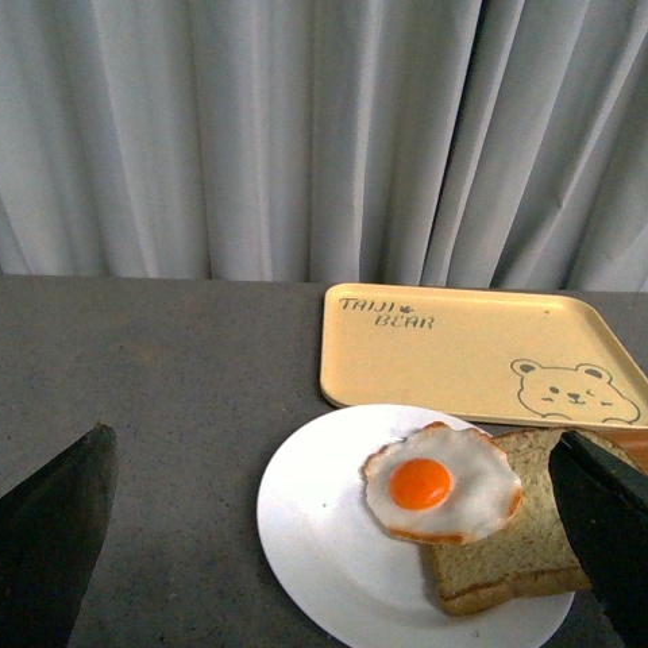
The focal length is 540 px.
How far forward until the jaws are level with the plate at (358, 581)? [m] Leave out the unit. 0.135
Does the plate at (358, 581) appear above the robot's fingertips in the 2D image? no
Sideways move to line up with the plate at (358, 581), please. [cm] right 3.9
